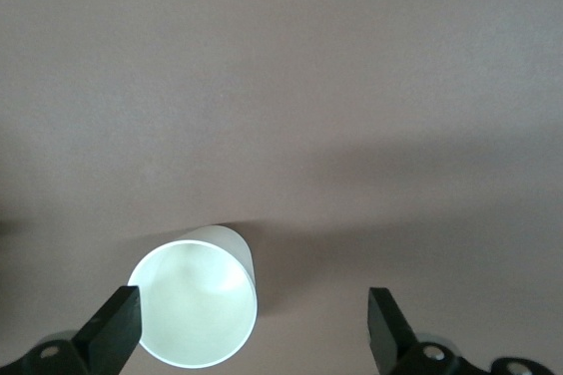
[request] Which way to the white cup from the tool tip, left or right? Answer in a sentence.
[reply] I'd say left.
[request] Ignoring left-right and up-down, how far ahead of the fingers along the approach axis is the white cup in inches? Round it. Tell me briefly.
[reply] The white cup: 5 inches.
